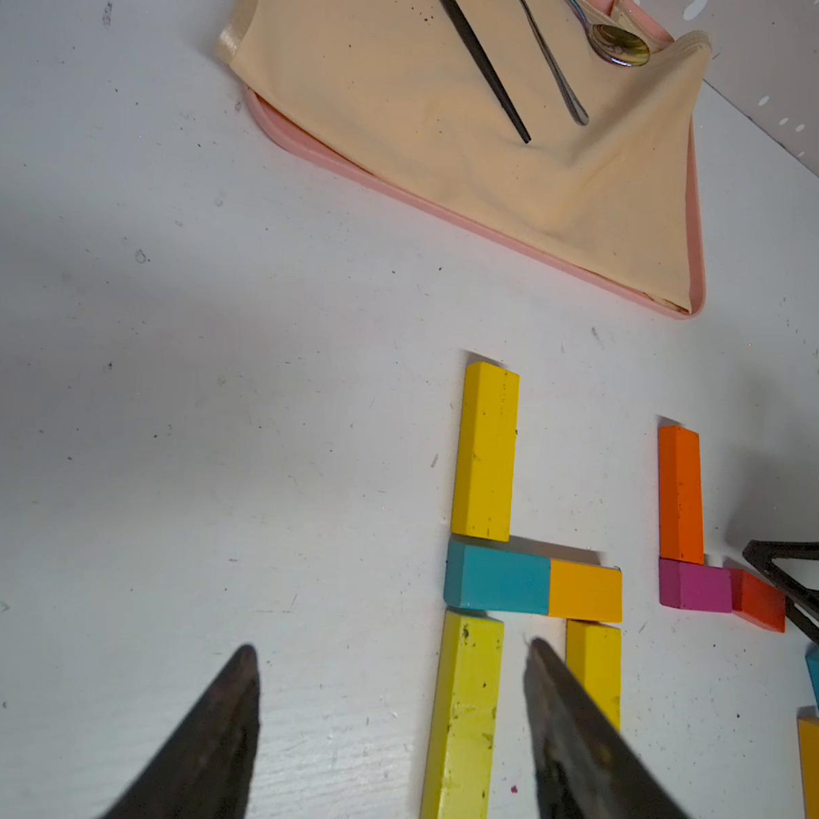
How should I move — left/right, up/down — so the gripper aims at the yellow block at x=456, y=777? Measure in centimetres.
Right by 3 centimeters, down by 15 centimeters.
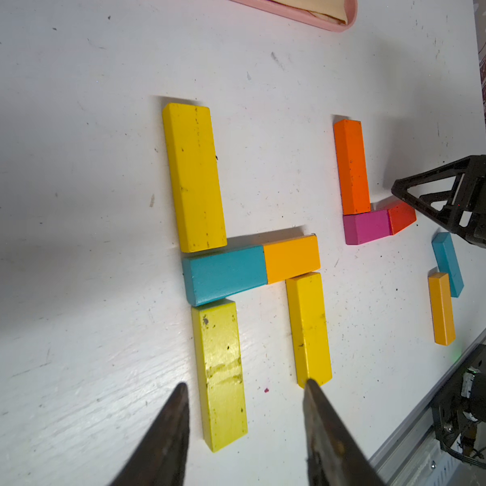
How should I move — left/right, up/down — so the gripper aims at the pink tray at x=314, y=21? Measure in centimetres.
Right by 7 centimeters, up by 14 centimeters.
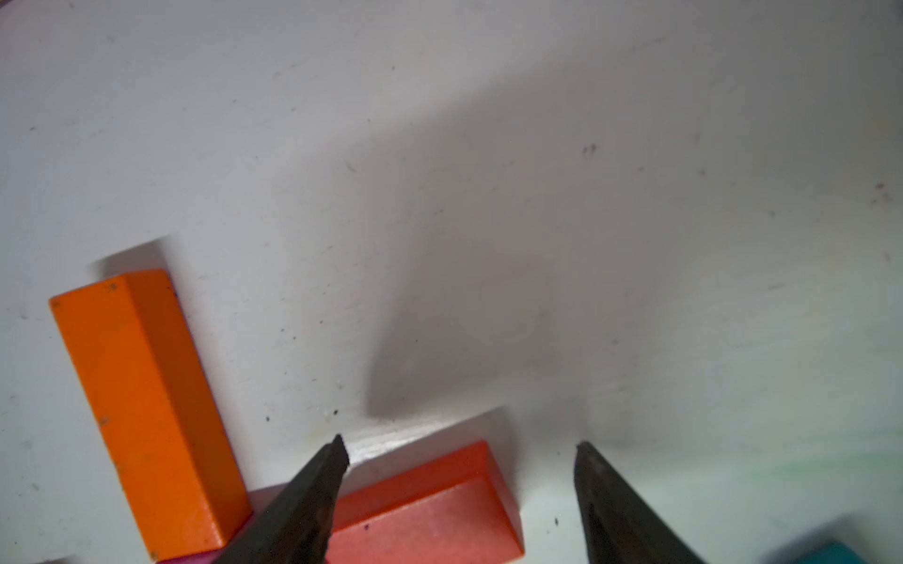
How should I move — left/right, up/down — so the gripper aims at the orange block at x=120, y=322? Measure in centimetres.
Left by 10 centimeters, up by 3 centimeters.
